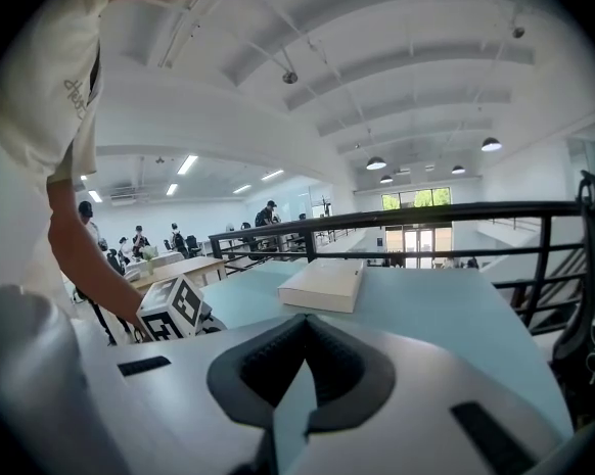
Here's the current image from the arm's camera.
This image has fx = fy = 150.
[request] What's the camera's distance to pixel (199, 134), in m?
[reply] 1.772 m
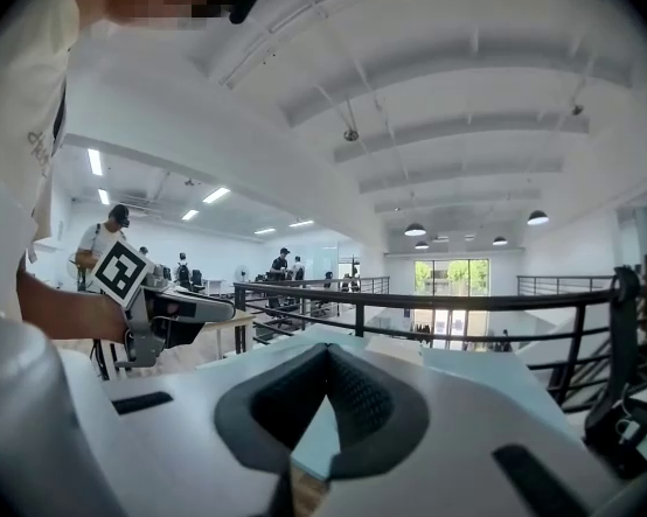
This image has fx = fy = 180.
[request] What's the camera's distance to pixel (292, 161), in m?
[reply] 2.827 m
